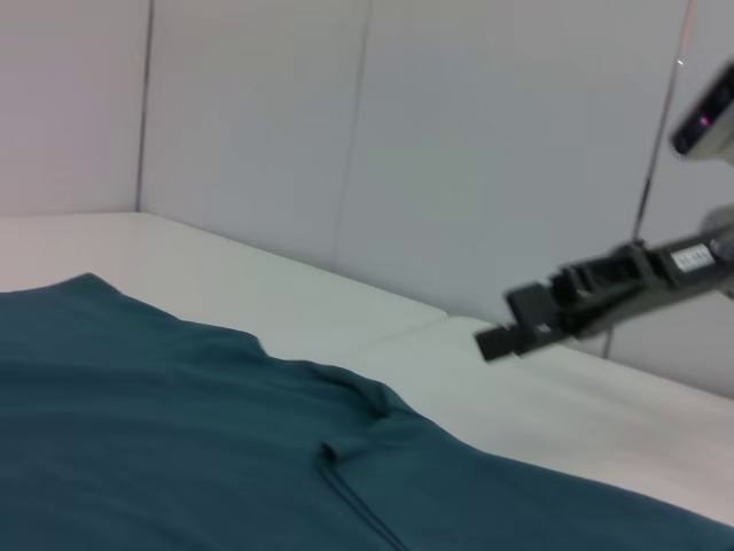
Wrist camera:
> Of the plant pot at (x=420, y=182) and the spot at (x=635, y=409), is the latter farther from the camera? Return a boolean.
I can't find the plant pot in this picture.
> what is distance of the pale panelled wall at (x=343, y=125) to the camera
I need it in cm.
It's about 97.1 cm away.
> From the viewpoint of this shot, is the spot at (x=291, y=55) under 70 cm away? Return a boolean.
False
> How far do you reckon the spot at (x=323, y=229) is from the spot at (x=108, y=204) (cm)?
approx 37.6 cm
